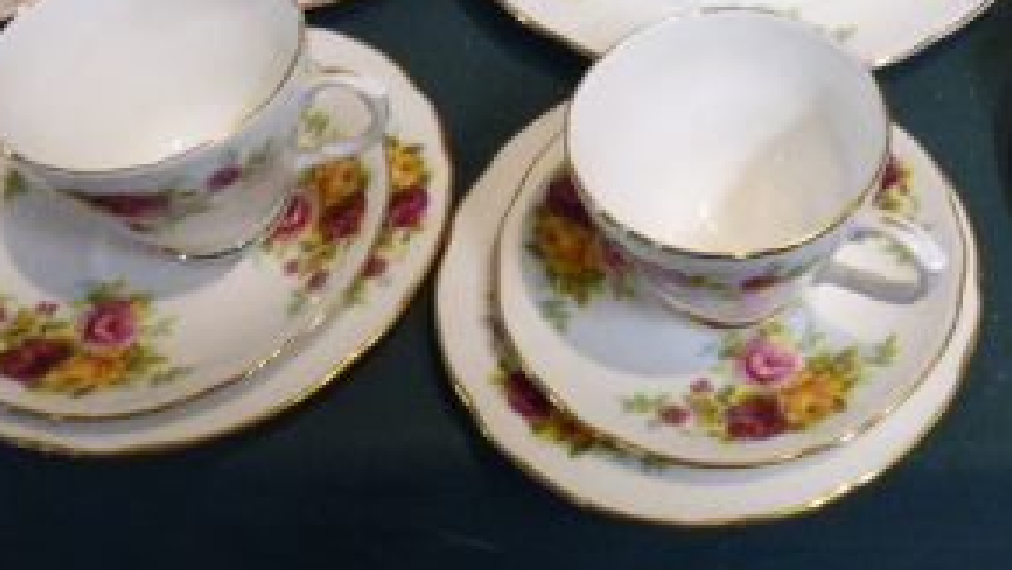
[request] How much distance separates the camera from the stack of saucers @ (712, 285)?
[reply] 50.1cm
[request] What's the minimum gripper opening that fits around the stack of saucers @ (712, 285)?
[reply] 15.4cm
